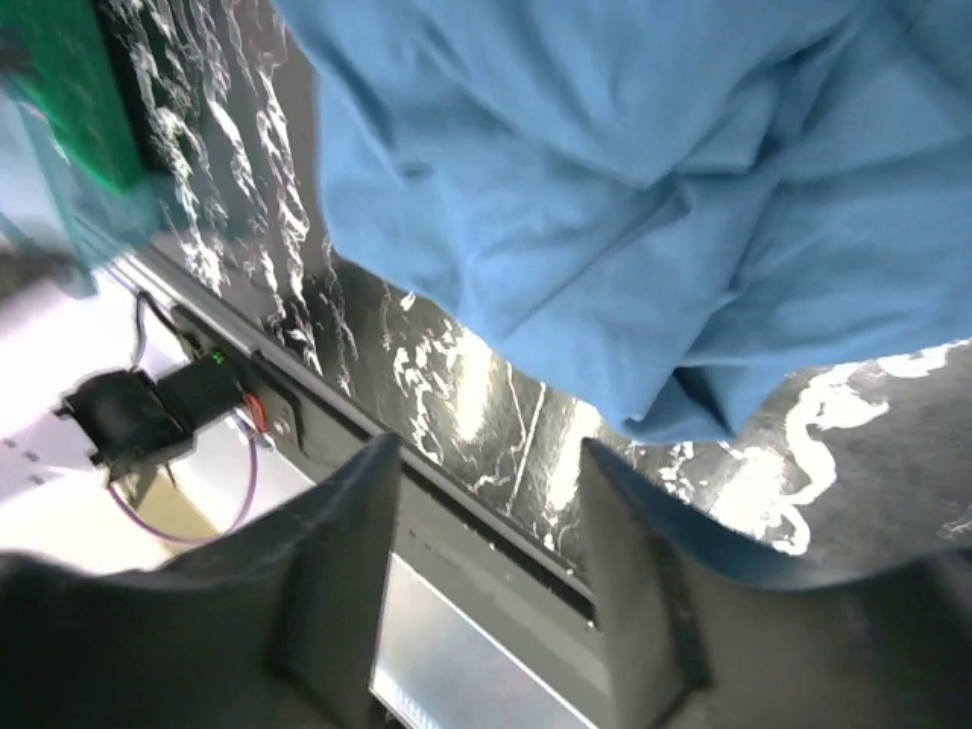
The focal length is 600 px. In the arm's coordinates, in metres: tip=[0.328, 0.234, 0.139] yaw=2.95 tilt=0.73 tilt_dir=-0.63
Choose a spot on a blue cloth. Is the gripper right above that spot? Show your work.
Blue cloth: pixel (679, 204)
Going straight down, the gripper lands at: (618, 340)
Gap right in the image ≈ 0.008 m
Gap up in the image ≈ 0.043 m
Image right, in the arm's axes = (cos(yaw), sin(yaw)) = (cos(2.95), sin(2.95)) = (-0.982, 0.190)
Image up, in the arm's axes = (-sin(yaw), cos(yaw)) = (-0.190, -0.982)
Move = gap right × image right + gap up × image up = 0.008 × (-0.982, 0.190) + 0.043 × (-0.190, -0.982) = (-0.016, -0.041) m
Target = tip + move = (0.328, 0.234) + (-0.016, -0.041) = (0.312, 0.193) m
Distance to move = √((-0.016)² + (-0.041)²) = 0.044 m
Lined up (within 0.02 m)? 0.044 ≥ 0.02, so no
